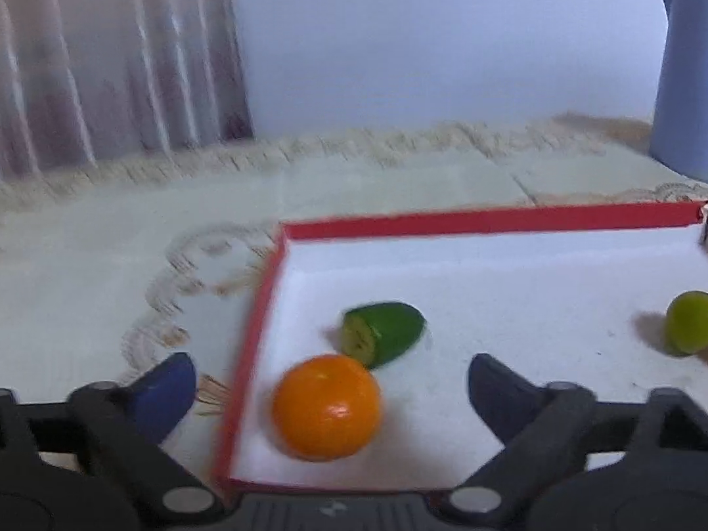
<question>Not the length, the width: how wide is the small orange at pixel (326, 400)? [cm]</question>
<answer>4</answer>
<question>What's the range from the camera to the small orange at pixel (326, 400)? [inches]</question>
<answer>7</answer>
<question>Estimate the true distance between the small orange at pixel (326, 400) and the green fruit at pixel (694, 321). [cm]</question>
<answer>19</answer>
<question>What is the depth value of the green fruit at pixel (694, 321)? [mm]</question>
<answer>195</answer>
